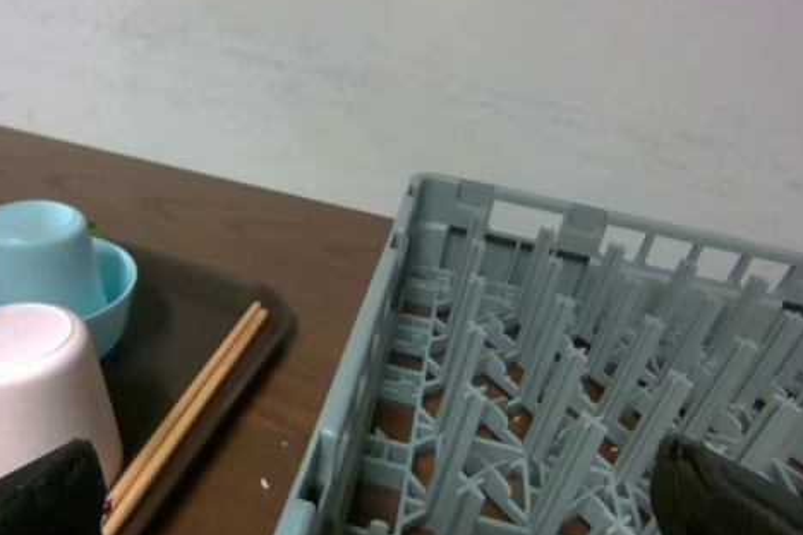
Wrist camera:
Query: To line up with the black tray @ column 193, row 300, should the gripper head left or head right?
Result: left
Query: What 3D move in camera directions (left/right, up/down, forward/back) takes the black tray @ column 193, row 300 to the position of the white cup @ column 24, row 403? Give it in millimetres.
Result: left by 4 mm, down by 34 mm and back by 201 mm
